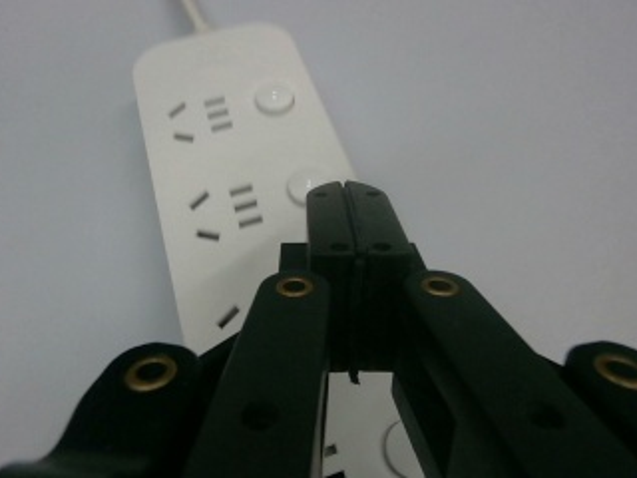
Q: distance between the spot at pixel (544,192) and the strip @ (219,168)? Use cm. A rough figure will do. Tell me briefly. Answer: Roughly 13 cm.
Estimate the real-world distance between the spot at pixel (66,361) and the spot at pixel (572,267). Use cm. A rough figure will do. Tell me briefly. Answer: Approximately 19 cm.
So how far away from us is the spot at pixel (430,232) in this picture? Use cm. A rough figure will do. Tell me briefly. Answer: About 17 cm.
